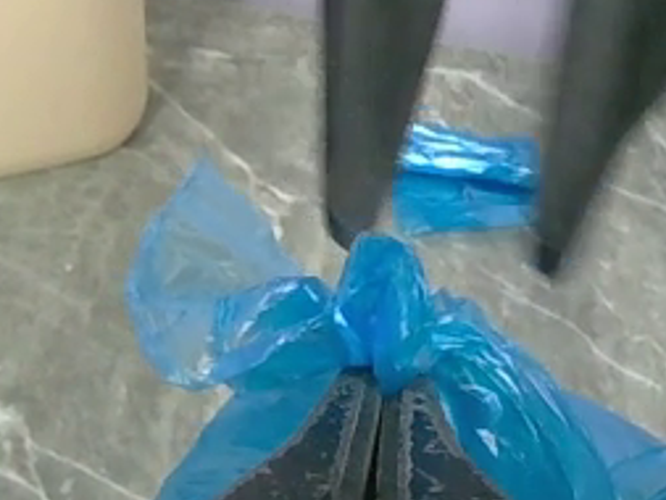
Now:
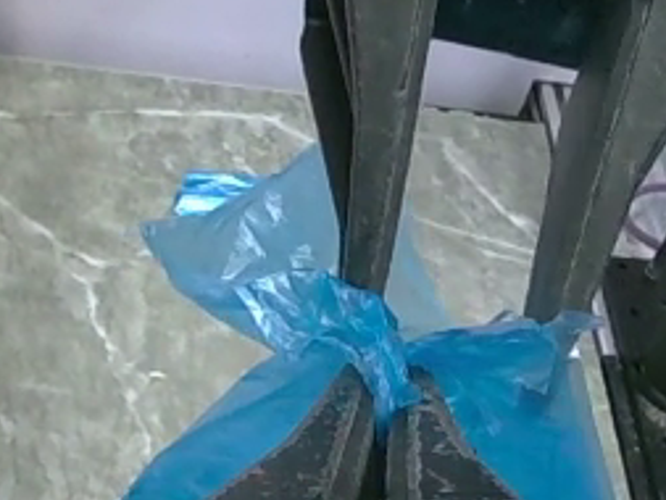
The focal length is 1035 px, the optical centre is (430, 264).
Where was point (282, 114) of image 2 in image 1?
[483, 72]
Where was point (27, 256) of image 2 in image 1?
[224, 185]
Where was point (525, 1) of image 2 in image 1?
moved
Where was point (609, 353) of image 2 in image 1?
out of view
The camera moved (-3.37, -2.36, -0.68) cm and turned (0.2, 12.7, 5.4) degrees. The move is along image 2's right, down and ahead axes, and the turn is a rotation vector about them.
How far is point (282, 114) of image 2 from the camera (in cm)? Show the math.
In image 1: (483, 72)
Lens distortion: small
Corrected for the turn = (483, 72) rotated by (-0.2, -12.7, -5.4) degrees = (234, 80)
Disparity in x = 234 - 282 = -48 px
Pixels from centre = 234 - 430 = -196 px
Depth = (focal length * move right - pixels from centre * move ahead) / disparity = (1035 * (-3.37) - (-196) * (-0.68)) / (-48) = (-3487.95 - 133.28) / (-48) = -3621.23 / (-48) = 75.4 cm
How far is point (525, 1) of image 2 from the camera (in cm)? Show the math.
In image 1: it moved, so can't triangulate
Estimated depth ~ 19.4 cm
